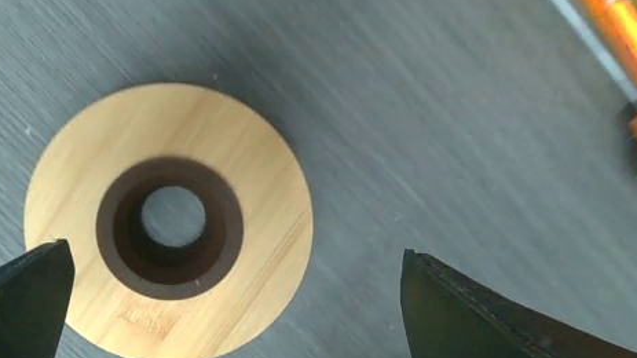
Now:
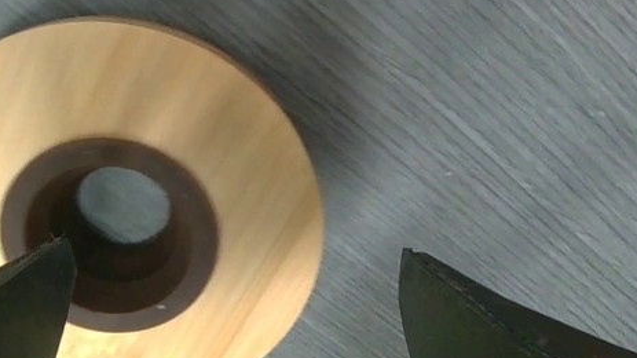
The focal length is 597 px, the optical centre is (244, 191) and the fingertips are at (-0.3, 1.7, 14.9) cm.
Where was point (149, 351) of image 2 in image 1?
[181, 319]
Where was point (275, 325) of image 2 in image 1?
[272, 308]
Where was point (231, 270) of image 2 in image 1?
[248, 260]
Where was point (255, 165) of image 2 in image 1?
[275, 184]
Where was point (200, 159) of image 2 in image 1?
[239, 177]
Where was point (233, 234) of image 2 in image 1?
[253, 234]
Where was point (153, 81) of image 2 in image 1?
[218, 121]
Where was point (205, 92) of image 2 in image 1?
[251, 132]
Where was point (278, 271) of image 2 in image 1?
[279, 266]
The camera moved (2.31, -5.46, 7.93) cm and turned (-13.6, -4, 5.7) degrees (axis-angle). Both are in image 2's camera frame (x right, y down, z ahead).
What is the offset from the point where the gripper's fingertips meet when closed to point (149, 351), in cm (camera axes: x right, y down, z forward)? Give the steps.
In image 1: (181, 319)
Lens distortion: small
With the camera's turn undone = (181, 319) rotated by (13.6, 4, -5.7) degrees = (230, 179)
Shift in y = 179 − 351 = -172 px
Pixels from centre = 179 − 191 = -12 px
Depth = (focal length × move down − pixels from centre × move ahead) / shift = (597 × (-5.46) − (-12) × 7.93) / (-172) = (-3259.62 − (-95.16)) / (-172) = -3164.46 / (-172) = 18.4 cm
Right of the camera = (x − centre x) × depth / focal length = (149 − 244) × 18.4 / 597 = -2.9 cm
Down from the camera = (y − centre y) × depth / focal length = (351 − 191) × 18.4 / 597 = 4.9 cm
Offset = (right, down, depth) − fingertips = (-2.9, 4.9, 18.4) − (-0.3, 1.7, 14.9) = (-2.6, 3.2, 3.5) cm
Is that point where the fingertips would close? no
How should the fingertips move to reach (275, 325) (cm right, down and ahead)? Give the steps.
In image 1: (272, 308)
Lens distortion: small
With the camera's turn undone = (272, 308) rotated by (13.6, 4, -5.7) degrees = (318, 160)
Shift in y = 160 − 325 = -165 px
Pixels from centre = 160 − 191 = -31 px
Depth = (focal length × move down − pixels from centre × move ahead) / shift = (597 × (-5.46) − (-31) × 7.93) / (-165) = (-3259.62 − (-245.83)) / (-165) = -3013.79 / (-165) = 18.3 cm
Right of the camera = (x − centre x) × depth / focal length = (275 − 244) × 18.3 / 597 = 1.0 cm
Down from the camera = (y − centre y) × depth / focal length = (325 − 191) × 18.3 / 597 = 4.1 cm
Offset = (right, down, depth) − fingertips = (1.0, 4.1, 18.3) − (-0.3, 1.7, 14.9) = (1.3, 2.4, 3.4) cm
Is that point where the fingertips would close? no
